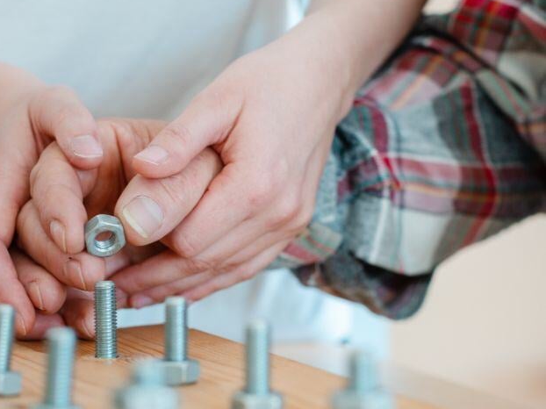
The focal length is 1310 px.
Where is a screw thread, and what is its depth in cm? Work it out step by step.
Pixel: (105, 319)
Endpoints: (104, 281), (106, 358)
Apparent size = √((106 - 104)² + (358 - 281)²) = 77 px
Actual size ≈ 3.4 cm
Depth = focal length · actual size / apparent size = 1310 · 3.4 / 77 = 57.8 cm
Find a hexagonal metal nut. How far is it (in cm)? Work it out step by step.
Pixel: (147, 403)
Endpoints: (114, 401), (178, 405)
Apparent size = √((178 - 114)² + (405 - 401)²) = 64 px
Actual size ≈ 2.0 cm
Depth = focal length · actual size / apparent size = 1310 · 2.0 / 64 = 40.9 cm
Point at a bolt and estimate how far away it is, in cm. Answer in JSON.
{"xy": [362, 408], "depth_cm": 42.8}
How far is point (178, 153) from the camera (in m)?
0.62
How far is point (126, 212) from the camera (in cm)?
61.0
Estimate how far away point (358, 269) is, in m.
0.81
